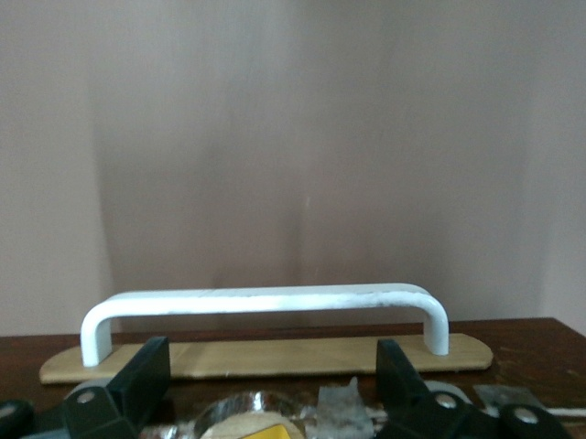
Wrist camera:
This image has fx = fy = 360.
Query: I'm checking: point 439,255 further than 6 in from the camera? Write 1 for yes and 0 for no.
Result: 1
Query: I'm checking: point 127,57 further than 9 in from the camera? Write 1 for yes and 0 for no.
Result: 1
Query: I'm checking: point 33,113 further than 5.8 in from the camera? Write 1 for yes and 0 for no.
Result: 1
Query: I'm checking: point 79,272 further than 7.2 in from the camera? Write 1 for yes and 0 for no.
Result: 1
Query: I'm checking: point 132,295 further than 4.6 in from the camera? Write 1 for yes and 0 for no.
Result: 1
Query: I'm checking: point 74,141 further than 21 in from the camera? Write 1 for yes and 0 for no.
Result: 0
